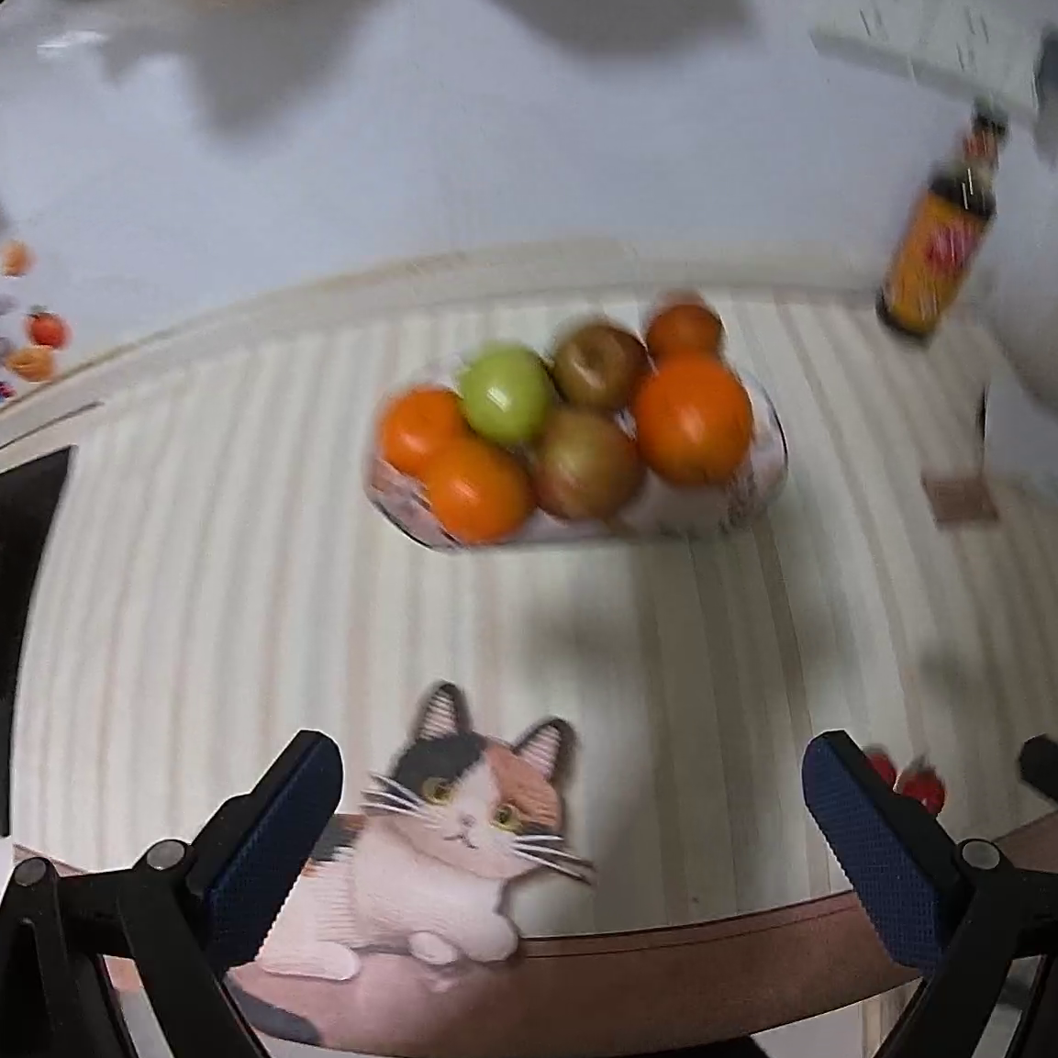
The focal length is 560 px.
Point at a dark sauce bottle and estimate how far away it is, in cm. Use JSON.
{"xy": [938, 240], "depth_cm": 32.4}
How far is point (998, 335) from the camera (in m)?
0.452
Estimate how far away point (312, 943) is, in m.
0.251
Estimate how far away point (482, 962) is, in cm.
25.0
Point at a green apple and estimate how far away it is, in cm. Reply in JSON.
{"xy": [506, 392], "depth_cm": 29.0}
